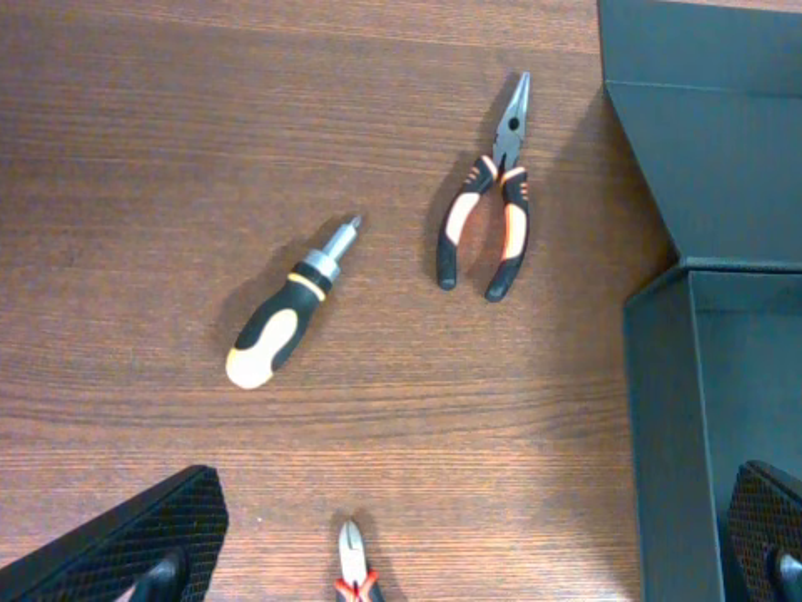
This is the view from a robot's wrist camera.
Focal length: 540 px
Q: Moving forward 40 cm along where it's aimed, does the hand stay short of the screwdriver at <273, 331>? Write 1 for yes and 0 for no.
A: 0
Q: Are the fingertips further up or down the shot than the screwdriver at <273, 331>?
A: down
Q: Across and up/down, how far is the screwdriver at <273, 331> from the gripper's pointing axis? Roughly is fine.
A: 11 cm left; 7 cm down
